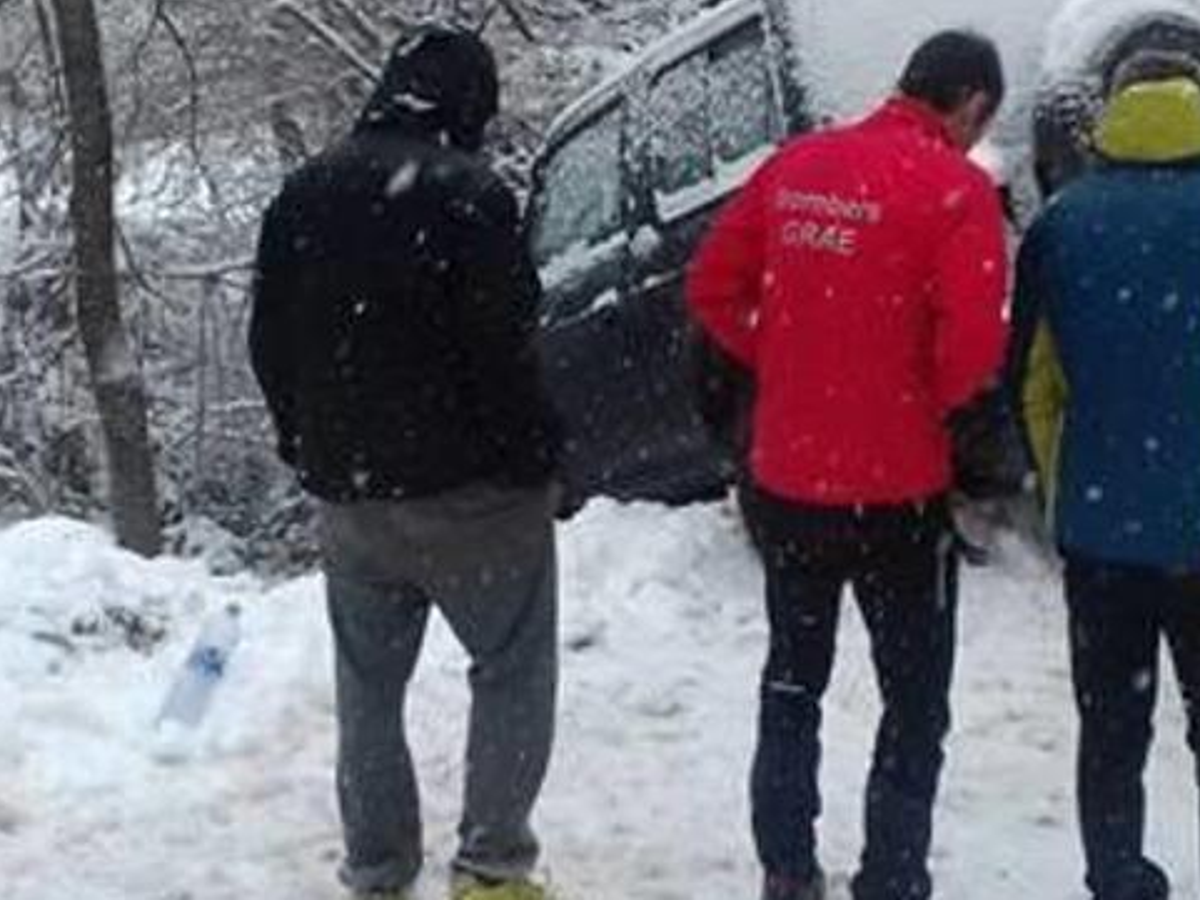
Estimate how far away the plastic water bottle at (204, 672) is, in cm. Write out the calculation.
Edges: (237, 602), (174, 726)
Physical size ≈ 33.5 cm
Size in pixels = √((237 - 174)² + (726 - 602)²) = 139 px
Focal length ≈ 2460 px
Depth = focal length · physical size / size in pixels = 2460 · 33.5 / 139 = 592.9 cm
